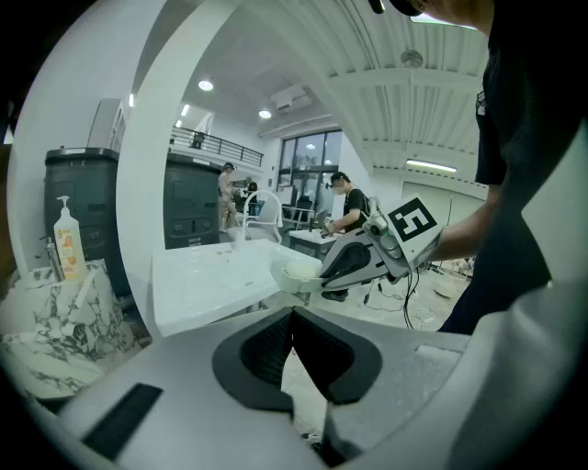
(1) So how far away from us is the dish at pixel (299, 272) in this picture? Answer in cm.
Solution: 22.1cm
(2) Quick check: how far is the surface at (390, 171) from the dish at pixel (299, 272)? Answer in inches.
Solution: 203.4in
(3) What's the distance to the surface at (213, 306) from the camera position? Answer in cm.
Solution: 32.0cm
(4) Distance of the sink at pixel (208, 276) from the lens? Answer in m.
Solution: 0.490m
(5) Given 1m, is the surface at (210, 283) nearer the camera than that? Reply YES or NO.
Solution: YES
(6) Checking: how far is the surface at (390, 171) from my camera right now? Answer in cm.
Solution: 374.8cm
